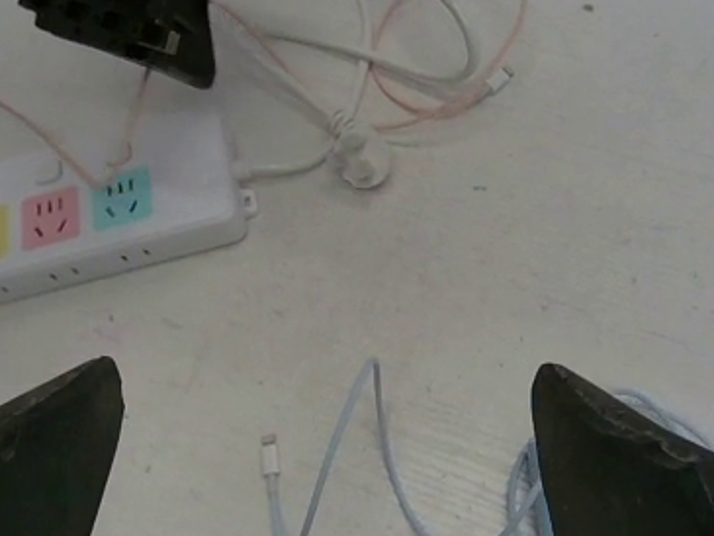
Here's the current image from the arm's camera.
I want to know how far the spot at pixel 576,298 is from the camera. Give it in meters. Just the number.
0.393
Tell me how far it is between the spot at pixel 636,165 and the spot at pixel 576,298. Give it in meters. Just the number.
0.087
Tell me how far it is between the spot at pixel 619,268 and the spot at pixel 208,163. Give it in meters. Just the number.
0.227
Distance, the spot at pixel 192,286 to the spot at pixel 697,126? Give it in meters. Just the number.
0.294
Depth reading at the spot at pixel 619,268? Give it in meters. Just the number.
0.397
